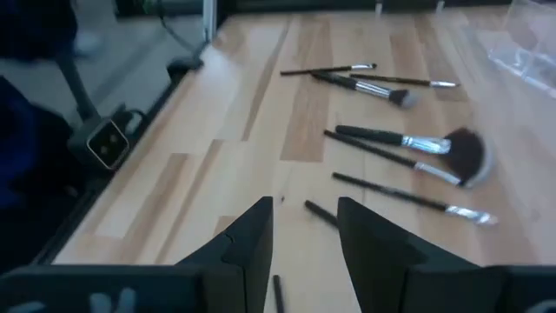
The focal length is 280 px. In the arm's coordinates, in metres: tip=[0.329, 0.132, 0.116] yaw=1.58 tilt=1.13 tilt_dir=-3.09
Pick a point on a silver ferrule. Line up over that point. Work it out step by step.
Silver ferrule: at (483, 218)
Spot straight below the gripper: (311, 311)
Gap right in the picture ≈ 0.153 m
Gap up in the picture ≈ 0.066 m
Picture right, in the arm's axes = (cos(yaw), sin(yaw)) = (cos(1.58), sin(1.58)) = (-0.009, 1.000)
Picture up, in the arm's axes = (-sin(yaw), cos(yaw)) = (-1.000, -0.009)
Move = gap right * picture right + gap up * picture up = 0.153 * (-0.009, 1.000) + 0.066 * (-1.000, -0.009) = (-0.067, 0.152) m
Target = tip + move = (0.329, 0.132) + (-0.067, 0.152) = (0.262, 0.284) m
Length of the move = sqrt((-0.067)^2 + 0.152^2) = 0.166 m
Lined up before the move (within 0.02 m)? 0.166 >= 0.02, so no
